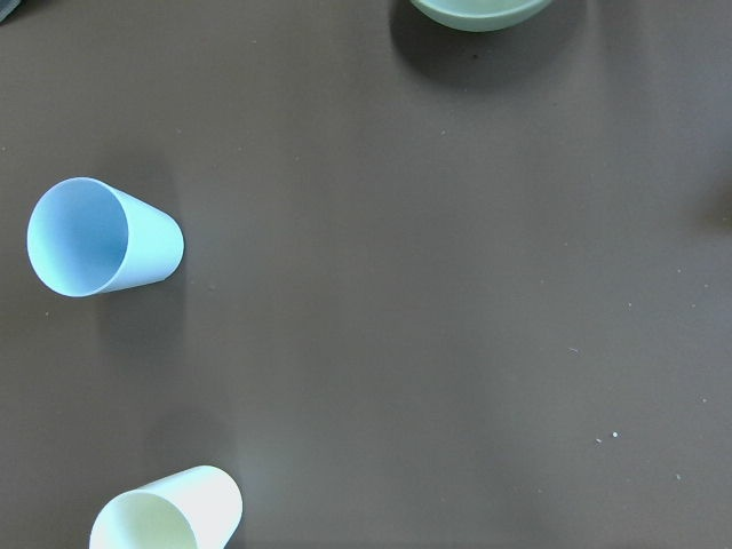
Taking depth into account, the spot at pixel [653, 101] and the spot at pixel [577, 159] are 6.1 centimeters apart.
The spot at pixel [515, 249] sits 36.6 centimeters from the camera.
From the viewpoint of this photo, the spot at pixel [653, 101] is 35.2 centimeters away.
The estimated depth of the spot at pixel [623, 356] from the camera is 34.9 centimeters.
